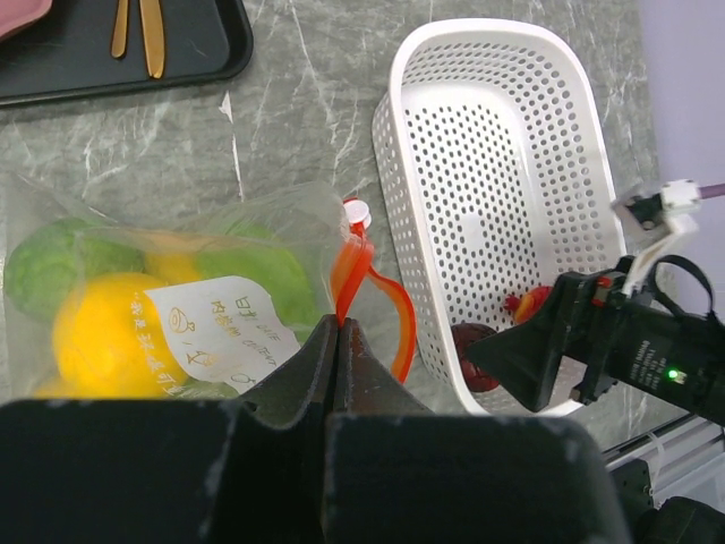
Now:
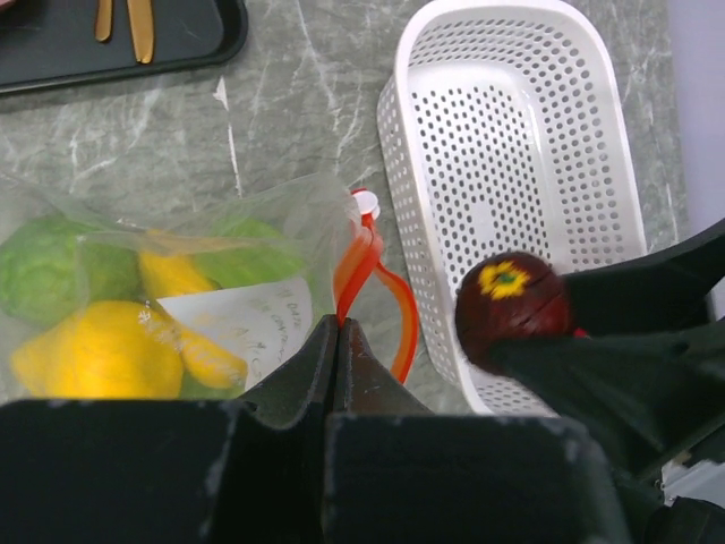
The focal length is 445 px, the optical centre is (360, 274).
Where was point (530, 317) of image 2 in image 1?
moved
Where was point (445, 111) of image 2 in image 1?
[436, 127]
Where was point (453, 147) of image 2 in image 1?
[444, 161]
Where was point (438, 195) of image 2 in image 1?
[430, 205]
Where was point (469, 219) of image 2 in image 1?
[459, 228]
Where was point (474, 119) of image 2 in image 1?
[463, 135]
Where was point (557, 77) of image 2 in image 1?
[540, 97]
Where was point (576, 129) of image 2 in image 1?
[558, 145]
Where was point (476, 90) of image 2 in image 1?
[465, 108]
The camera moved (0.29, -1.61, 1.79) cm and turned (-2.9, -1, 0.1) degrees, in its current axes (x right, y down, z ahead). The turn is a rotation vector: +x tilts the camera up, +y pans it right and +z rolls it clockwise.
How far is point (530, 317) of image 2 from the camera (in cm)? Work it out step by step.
Match in image 1: it moved, so can't triangulate
Depth by eye ≈ 20.8 cm
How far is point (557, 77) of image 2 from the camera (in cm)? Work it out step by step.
Match in image 1: (540, 97)
Lens distortion: small
Corrected for the turn = (540, 97) rotated by (2.9, 1, -0.1) degrees = (553, 69)
Disparity in y = 69 - 77 = -8 px, too small to triangulate
Depth by eye ≈ 44.4 cm
